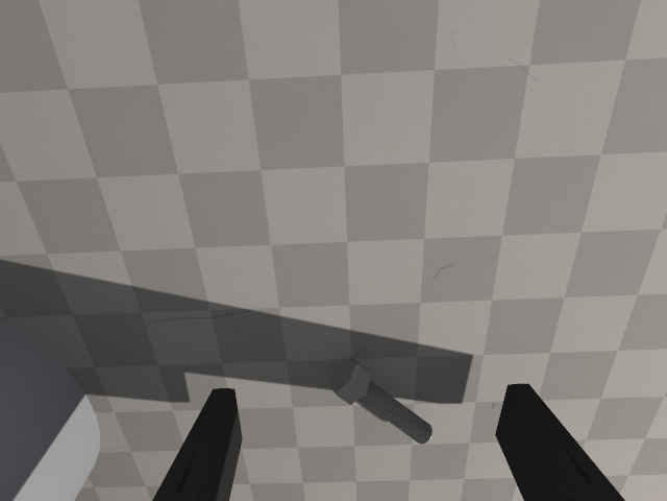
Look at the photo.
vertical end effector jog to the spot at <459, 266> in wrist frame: up by 3.8cm
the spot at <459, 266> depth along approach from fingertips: 0.8cm
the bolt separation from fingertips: 0.8cm
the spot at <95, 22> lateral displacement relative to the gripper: left by 5.1cm
